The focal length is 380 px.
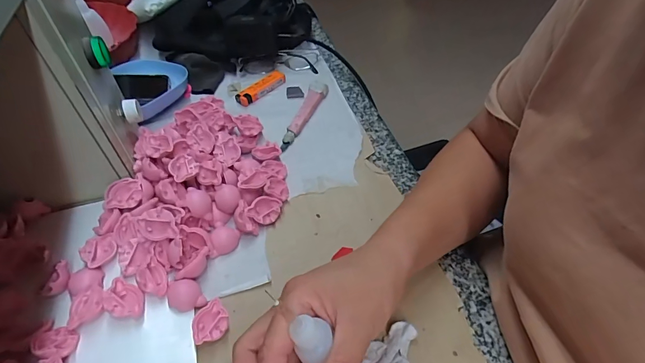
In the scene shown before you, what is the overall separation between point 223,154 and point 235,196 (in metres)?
0.06

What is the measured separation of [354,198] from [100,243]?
25.2 cm

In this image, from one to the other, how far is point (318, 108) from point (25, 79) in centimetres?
31.4

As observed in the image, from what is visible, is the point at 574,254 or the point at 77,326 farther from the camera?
the point at 77,326

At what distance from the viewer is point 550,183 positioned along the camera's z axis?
0.25 m

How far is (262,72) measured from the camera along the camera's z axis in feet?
1.93

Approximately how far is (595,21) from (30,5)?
0.38 meters

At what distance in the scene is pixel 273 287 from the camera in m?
0.34

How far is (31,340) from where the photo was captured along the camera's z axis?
0.29 meters

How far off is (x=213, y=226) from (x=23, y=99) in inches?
7.67

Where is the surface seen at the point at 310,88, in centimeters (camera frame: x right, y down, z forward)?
(-1.7, -13.2, 53.8)

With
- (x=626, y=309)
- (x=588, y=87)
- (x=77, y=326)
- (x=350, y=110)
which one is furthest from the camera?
(x=350, y=110)

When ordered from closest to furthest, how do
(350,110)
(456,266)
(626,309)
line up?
(626,309)
(456,266)
(350,110)

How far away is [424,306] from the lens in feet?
1.08

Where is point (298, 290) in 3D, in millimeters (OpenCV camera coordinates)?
(-15, 67, 233)

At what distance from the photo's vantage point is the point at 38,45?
0.29 meters

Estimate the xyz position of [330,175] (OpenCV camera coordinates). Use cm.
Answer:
(0.9, -0.7, 43.4)

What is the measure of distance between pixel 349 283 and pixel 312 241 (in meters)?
0.14

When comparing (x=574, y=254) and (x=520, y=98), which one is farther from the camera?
(x=520, y=98)

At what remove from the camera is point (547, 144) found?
0.25 meters

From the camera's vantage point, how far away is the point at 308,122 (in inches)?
19.53

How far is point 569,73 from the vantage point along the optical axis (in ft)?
0.78

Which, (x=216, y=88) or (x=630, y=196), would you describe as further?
(x=216, y=88)
